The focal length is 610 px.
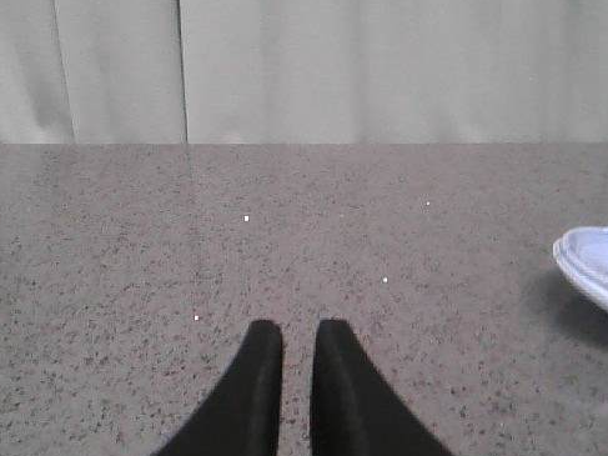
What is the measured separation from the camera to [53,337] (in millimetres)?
329

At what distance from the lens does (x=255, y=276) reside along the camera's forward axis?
1.261ft

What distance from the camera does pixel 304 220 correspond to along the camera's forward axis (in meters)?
0.461

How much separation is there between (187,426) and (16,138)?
0.639m

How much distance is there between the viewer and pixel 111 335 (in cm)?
33.0

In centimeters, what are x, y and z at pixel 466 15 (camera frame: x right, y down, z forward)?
(15.5, -20.2, 57.9)

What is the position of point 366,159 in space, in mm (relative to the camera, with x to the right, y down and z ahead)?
(60, -66, 590)

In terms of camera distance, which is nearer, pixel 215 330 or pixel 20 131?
pixel 215 330

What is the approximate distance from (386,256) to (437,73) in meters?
0.272

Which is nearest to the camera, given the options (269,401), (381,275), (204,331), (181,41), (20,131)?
(269,401)

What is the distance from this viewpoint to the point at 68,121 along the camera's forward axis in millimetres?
630

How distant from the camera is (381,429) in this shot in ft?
0.262

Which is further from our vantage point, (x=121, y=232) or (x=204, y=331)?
(x=121, y=232)

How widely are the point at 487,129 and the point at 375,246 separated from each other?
271mm

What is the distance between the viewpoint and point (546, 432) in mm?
264

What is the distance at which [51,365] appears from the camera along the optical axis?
309mm

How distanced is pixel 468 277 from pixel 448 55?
29.5 cm

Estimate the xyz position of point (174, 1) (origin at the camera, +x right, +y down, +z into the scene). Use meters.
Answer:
(-0.124, -0.216, 0.578)

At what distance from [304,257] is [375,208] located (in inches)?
3.89

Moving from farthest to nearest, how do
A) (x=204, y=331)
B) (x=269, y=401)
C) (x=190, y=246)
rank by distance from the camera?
1. (x=190, y=246)
2. (x=204, y=331)
3. (x=269, y=401)

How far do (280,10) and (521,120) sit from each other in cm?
26.5

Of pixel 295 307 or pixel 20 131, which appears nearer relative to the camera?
pixel 295 307

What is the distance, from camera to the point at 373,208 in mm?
481
